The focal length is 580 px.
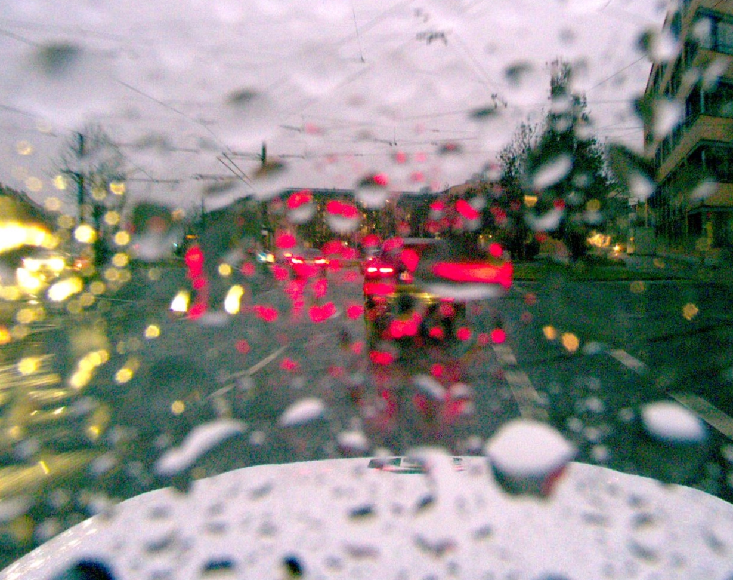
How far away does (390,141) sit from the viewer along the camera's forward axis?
75.4 ft

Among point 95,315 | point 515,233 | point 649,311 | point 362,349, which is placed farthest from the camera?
point 515,233

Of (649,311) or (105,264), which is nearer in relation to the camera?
(649,311)

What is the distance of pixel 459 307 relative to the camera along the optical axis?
31.6 ft

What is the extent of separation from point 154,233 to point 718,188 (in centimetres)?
2941

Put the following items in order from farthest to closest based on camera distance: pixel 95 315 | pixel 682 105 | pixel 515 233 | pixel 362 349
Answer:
pixel 515 233
pixel 682 105
pixel 95 315
pixel 362 349

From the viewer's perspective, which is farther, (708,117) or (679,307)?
(708,117)

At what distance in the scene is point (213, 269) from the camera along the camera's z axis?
3521cm

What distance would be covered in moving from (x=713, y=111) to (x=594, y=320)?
25.0 m

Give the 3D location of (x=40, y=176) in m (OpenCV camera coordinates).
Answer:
(-14.69, -5.16, 26.97)

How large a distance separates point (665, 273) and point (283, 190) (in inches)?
860

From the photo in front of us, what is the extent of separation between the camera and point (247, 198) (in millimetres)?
35198

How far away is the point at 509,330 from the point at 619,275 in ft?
59.6

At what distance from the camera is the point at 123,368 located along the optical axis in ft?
94.2

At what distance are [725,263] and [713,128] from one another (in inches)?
283

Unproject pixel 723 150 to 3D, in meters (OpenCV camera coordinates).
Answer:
(19.25, -7.41, 29.39)

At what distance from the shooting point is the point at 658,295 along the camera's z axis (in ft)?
49.6

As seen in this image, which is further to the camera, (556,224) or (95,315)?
(556,224)

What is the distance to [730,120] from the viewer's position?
96.9 ft

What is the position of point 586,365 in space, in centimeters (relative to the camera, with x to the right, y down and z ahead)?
(266, 88, 691)

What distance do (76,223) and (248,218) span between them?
993 cm

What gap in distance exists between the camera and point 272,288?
3589cm

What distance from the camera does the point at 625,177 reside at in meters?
28.1
